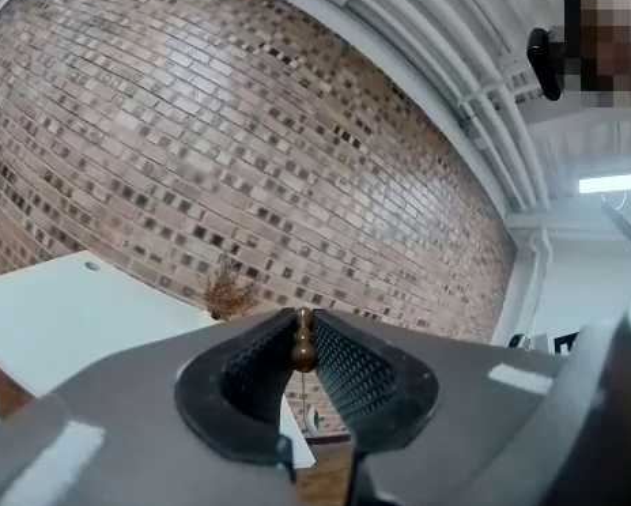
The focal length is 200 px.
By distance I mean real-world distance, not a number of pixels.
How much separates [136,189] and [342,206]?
0.896 metres

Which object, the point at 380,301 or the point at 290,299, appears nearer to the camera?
the point at 290,299

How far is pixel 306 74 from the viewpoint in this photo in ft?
2.553

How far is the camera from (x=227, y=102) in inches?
26.13

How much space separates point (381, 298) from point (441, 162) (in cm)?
105.3

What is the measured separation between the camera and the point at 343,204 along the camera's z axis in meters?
0.976

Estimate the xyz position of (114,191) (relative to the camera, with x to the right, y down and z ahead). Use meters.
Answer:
(-0.762, -0.204, 0.549)

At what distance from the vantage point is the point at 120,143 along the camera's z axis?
517 mm

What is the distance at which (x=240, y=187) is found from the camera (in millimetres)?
759

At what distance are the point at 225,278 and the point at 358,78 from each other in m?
1.242

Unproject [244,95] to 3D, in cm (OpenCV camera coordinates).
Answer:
(-30.3, -66.8, 68.5)

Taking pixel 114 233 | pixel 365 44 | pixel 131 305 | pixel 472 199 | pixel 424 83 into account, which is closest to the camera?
pixel 131 305

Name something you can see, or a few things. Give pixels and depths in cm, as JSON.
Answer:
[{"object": "spoon", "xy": [302, 348], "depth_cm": 10.6}]

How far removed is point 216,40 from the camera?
1.847 ft

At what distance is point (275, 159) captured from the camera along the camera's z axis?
799 mm

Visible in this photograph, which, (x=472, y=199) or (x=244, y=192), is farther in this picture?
(x=472, y=199)

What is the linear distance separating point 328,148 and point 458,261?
1.396m

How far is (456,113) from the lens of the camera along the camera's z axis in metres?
1.328
